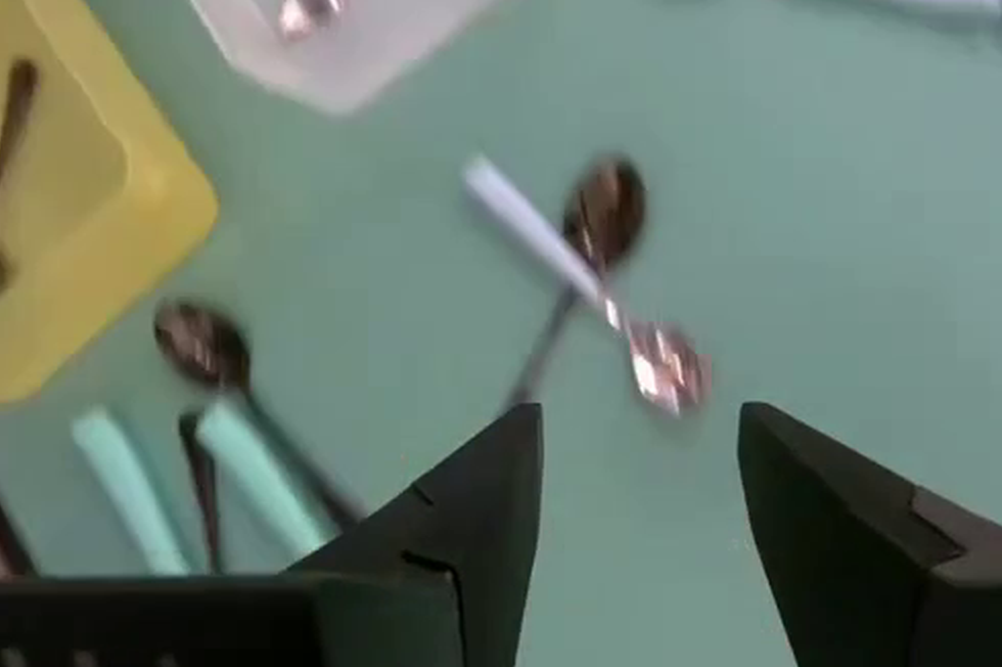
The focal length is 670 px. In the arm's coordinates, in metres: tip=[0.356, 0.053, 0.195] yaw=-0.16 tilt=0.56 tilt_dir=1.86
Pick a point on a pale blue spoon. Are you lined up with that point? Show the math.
Pale blue spoon: pixel (534, 226)
Going straight down, the gripper lands at: (733, 428)
Error right in the image ≈ -0.088 m
Error up in the image ≈ 0.094 m
Image right, in the arm's axes = (cos(yaw), sin(yaw)) = (cos(-0.16), sin(-0.16)) = (0.987, -0.159)
Image up, in the arm's axes = (-sin(yaw), cos(yaw)) = (0.159, 0.987)
Move = error right × image right + error up × image up = -0.088 × (0.987, -0.159) + 0.094 × (0.159, 0.987) = (-0.072, 0.107) m
Goal = tip + move = (0.356, 0.053) + (-0.072, 0.107) = (0.284, 0.160) m
Distance to move = √((-0.072)² + 0.107²) = 0.129 m
Lined up (within 0.02 m)? 0.129 ≥ 0.02, so no
